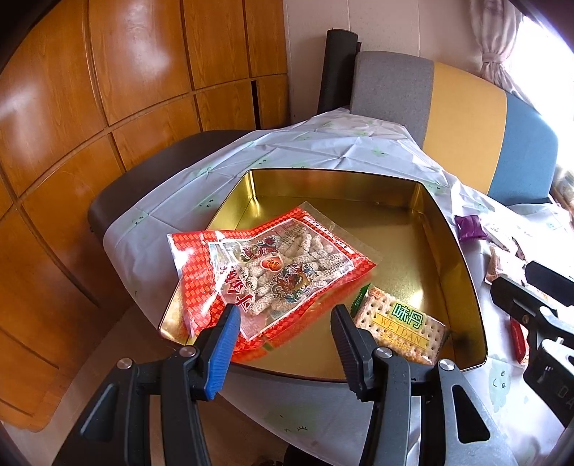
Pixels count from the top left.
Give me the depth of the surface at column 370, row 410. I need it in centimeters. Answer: 13.5 cm
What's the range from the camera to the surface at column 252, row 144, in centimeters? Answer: 56.0 cm
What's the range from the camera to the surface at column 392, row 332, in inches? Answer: 6.4 in
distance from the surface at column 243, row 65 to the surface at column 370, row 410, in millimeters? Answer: 1283 mm
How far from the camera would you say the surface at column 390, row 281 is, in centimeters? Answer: 22.9 cm
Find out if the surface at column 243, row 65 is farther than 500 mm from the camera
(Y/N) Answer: Y
